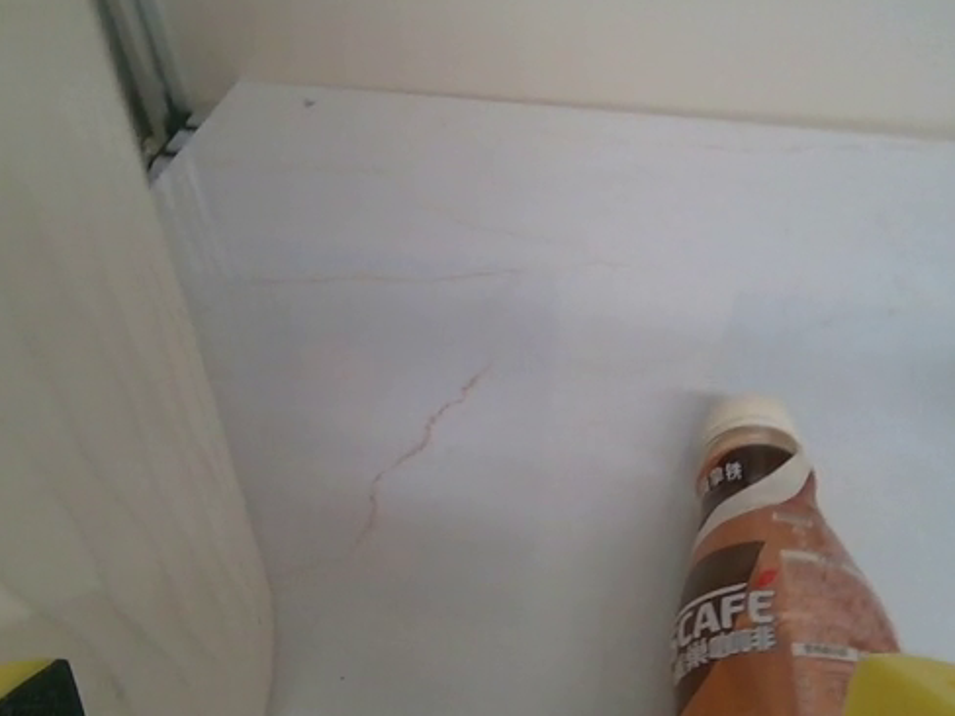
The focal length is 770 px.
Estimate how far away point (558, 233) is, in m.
0.380
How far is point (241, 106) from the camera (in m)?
0.471
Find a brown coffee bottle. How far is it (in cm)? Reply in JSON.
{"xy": [770, 626], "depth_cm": 19.1}
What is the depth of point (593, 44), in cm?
42.4
